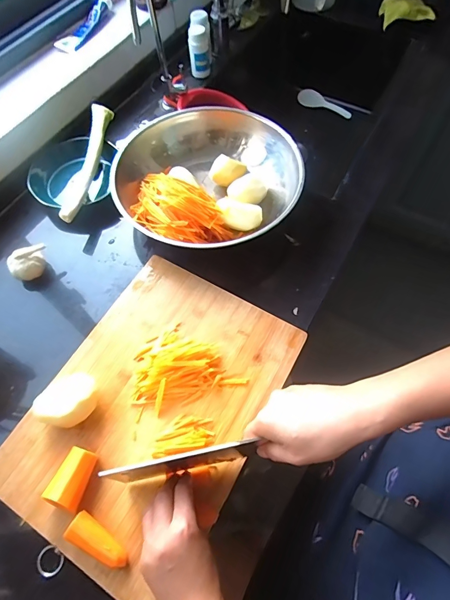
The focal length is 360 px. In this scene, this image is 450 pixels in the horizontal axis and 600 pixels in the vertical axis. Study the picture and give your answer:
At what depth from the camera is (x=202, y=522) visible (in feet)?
1.32

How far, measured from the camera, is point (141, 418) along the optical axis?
0.46 metres

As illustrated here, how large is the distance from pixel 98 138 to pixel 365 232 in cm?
119.0

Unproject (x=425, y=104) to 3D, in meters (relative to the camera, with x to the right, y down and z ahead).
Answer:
(0.564, -0.549, 1.018)

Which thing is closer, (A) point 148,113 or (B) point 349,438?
(B) point 349,438

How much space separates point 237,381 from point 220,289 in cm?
14.3

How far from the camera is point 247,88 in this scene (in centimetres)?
110.5

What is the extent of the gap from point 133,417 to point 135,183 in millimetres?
397

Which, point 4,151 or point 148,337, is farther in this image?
point 4,151

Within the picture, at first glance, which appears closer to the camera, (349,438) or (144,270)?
(349,438)

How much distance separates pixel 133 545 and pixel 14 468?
174mm

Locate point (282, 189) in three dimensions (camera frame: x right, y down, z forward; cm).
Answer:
(10.7, -20.5, 67.1)

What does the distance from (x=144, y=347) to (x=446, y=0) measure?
1234mm

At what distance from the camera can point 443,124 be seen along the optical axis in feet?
3.45

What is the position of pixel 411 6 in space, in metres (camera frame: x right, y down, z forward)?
(0.462, -0.725, 0.895)

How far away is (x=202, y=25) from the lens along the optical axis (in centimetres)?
77.4

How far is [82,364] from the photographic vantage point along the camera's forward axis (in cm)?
50.3

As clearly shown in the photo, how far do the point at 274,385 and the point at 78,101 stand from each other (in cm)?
65.7

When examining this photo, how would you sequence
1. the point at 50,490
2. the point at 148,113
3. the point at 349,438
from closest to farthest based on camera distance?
the point at 349,438 < the point at 50,490 < the point at 148,113

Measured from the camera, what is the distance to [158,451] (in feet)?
1.43

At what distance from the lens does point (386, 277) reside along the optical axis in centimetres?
163.3

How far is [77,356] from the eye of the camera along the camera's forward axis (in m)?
0.51

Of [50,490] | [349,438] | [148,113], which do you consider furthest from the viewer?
[148,113]
